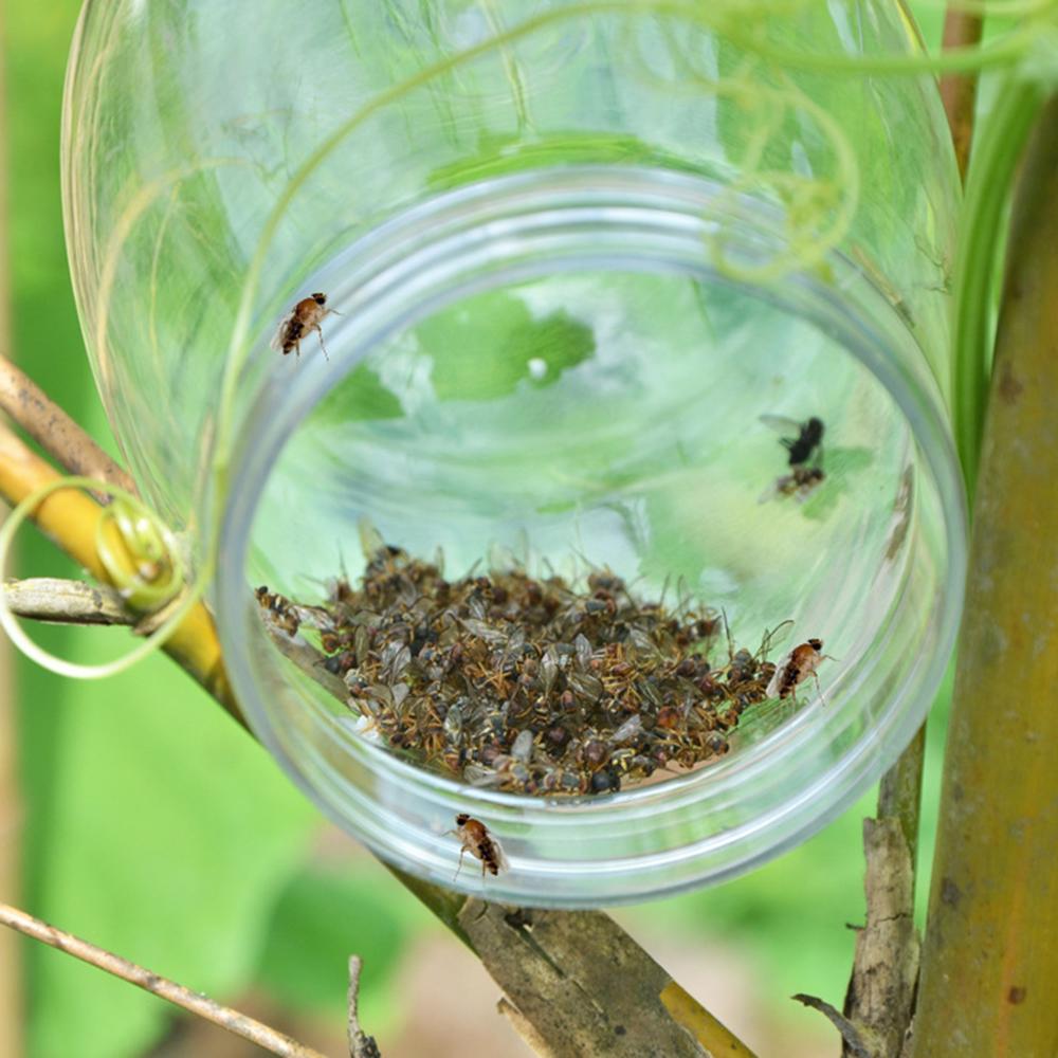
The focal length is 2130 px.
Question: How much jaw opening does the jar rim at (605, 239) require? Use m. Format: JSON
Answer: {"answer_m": 0.064}

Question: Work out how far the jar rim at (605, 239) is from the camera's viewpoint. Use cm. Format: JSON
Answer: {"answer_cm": 17.9}

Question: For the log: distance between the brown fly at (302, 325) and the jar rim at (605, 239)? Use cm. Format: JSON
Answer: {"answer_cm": 3.4}

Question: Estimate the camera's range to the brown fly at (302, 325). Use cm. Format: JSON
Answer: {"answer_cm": 19.9}

